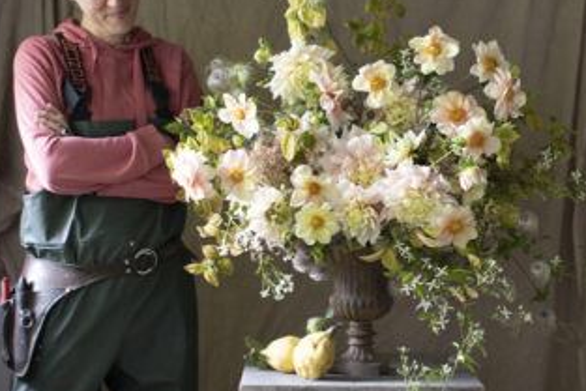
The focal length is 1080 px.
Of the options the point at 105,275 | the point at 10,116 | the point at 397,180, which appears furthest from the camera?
the point at 10,116

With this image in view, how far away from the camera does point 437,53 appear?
2373 mm

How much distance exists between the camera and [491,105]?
2.81m

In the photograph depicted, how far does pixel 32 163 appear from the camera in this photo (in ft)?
8.44

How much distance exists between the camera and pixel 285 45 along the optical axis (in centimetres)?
322

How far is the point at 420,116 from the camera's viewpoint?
2371 millimetres

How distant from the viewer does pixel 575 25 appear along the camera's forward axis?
3151 millimetres

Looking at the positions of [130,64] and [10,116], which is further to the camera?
[10,116]

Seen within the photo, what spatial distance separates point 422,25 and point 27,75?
1.19 metres

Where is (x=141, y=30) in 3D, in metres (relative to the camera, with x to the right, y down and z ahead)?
(-0.38, -0.41, 2.77)

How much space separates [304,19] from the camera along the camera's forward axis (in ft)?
7.98

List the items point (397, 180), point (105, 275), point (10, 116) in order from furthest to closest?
point (10, 116) → point (105, 275) → point (397, 180)

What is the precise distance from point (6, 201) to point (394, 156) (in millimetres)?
1423

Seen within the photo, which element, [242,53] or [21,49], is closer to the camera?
[21,49]

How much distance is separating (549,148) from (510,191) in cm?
16

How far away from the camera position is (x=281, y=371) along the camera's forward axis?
2.57 metres

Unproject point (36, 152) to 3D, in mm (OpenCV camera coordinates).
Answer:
(-578, -97, 2517)

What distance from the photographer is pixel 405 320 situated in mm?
3226

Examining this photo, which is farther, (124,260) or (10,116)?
(10,116)

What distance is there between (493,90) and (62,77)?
1.02 m

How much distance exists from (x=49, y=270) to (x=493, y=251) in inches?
41.5

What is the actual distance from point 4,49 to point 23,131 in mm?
675

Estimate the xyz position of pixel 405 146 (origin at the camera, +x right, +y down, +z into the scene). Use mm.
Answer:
(234, -101, 2237)
